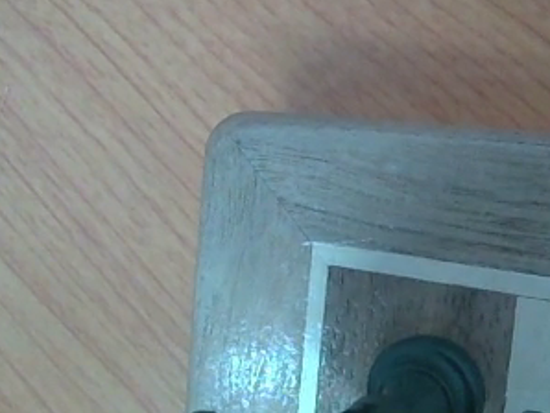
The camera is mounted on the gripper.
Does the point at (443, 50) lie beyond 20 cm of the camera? no
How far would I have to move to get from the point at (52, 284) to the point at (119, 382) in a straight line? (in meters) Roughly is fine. About 0.03 m, straight-line.
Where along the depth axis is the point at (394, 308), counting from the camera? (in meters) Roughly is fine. Estimated at 0.11 m.
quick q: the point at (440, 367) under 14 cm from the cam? yes
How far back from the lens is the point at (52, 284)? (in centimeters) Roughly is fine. I'd estimate 18 cm.
